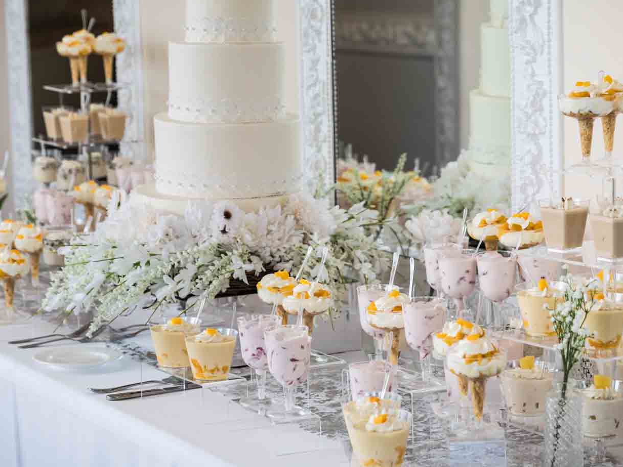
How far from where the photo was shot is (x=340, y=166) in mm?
3951

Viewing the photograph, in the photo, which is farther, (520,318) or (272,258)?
(272,258)

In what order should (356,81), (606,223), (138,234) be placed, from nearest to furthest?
(606,223) → (138,234) → (356,81)

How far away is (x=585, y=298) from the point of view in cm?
239

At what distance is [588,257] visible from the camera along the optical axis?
2492 millimetres

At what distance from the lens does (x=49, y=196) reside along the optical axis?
4.18 metres

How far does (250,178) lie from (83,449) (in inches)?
34.7

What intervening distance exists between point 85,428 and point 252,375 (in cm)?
40

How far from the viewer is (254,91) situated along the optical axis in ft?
10.6

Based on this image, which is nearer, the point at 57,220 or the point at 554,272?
the point at 554,272

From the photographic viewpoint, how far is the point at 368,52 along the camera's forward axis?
147 inches

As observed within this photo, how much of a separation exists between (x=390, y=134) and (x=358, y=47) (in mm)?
315

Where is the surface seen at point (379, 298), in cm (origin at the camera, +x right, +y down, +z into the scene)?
(15, 14, 263)

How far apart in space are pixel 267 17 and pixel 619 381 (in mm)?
1410

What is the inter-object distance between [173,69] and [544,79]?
102 centimetres

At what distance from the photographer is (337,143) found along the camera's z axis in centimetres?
394

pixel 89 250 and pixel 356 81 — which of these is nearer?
pixel 89 250

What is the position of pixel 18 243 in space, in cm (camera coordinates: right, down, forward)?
(-87, 3, 356)

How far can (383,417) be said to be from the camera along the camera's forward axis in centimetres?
216

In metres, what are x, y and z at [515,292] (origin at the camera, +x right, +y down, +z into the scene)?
(0.46, 0.13, 2.70)

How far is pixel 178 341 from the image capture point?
9.20ft

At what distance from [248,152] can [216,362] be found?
2.43 feet

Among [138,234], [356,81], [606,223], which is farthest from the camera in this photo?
[356,81]
